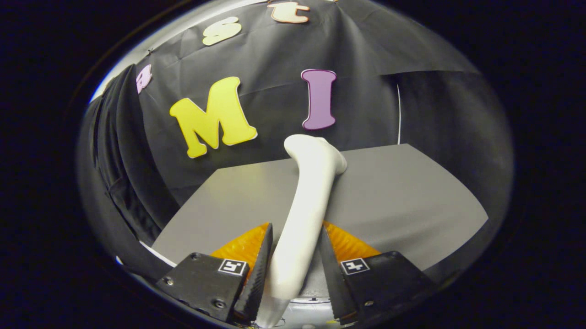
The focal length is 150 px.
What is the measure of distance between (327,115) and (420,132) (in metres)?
0.37

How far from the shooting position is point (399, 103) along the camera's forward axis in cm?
41.9

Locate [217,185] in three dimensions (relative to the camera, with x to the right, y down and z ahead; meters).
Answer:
(-0.165, 0.046, 0.272)

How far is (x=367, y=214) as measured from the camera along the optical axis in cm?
14.2

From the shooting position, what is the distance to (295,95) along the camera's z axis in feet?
1.61

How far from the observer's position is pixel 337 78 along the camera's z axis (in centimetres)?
45.0

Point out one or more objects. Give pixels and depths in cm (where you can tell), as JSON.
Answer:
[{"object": "white garment steamer", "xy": [308, 201]}, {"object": "grey tabletop", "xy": [394, 197], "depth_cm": 15.2}, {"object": "dark garment", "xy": [122, 164]}, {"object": "black cloth wall", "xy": [439, 119]}]

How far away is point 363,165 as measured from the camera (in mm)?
239

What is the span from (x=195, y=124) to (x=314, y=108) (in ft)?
1.65

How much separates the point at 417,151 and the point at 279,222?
318 mm

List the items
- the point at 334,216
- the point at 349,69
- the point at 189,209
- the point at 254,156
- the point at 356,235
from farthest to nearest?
1. the point at 254,156
2. the point at 349,69
3. the point at 189,209
4. the point at 334,216
5. the point at 356,235

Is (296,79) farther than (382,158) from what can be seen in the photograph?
Yes

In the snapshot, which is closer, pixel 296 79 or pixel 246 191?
pixel 246 191

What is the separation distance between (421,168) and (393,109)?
408 mm

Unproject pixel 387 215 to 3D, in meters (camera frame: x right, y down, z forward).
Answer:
(0.099, 0.062, 0.130)

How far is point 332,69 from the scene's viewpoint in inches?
16.82

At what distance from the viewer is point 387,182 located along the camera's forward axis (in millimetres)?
183

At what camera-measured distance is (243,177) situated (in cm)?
28.2
